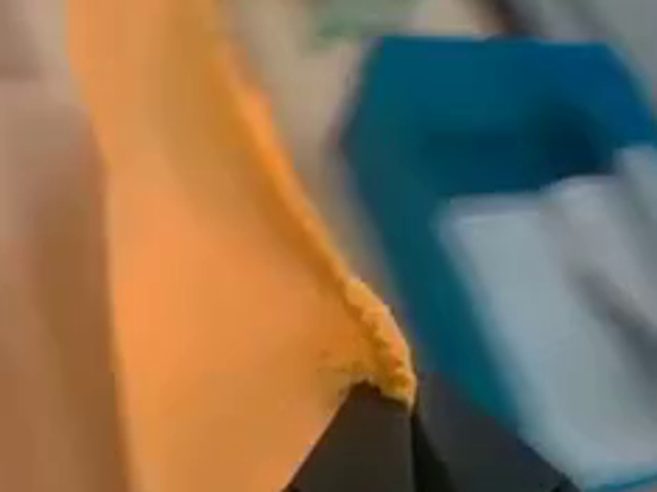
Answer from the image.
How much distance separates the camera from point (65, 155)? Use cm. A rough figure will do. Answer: Roughly 44 cm.
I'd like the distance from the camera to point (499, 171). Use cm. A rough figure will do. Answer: Looks like 56 cm.
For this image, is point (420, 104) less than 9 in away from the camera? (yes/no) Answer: No.
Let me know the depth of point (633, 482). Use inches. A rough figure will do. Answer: 16 in, roughly.
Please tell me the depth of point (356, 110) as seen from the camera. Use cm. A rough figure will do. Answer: About 48 cm from the camera.
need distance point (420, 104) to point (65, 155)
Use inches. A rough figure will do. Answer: Close to 8 in.
